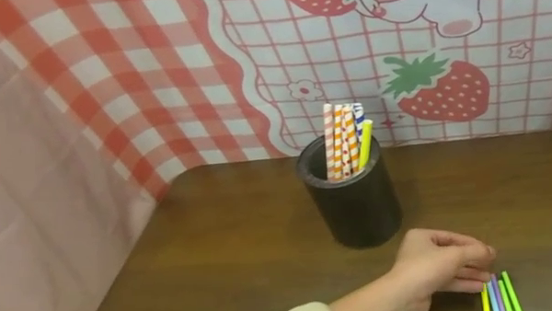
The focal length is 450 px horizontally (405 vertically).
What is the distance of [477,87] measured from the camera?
55.3 centimetres

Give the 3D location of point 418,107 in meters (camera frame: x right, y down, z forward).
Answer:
(0.200, -0.072, 0.607)

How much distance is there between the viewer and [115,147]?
723 mm

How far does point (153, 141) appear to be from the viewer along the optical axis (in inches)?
30.48

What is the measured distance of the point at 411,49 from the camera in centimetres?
52.4

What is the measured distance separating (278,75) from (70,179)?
0.946 ft

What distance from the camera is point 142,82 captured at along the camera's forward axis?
26.97 inches

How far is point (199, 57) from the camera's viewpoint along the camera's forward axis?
61.6cm

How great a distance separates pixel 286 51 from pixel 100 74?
266 millimetres

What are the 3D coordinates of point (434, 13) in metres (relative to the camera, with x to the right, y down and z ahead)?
(0.179, -0.179, 0.471)

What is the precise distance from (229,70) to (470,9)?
1.090 feet

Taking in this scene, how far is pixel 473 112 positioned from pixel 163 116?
1.542ft

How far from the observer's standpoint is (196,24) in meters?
0.566

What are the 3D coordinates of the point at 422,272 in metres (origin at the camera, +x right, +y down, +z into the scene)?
(0.134, 0.119, 0.412)

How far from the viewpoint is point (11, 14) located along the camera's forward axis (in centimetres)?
57.7

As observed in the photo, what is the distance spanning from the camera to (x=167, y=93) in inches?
27.43
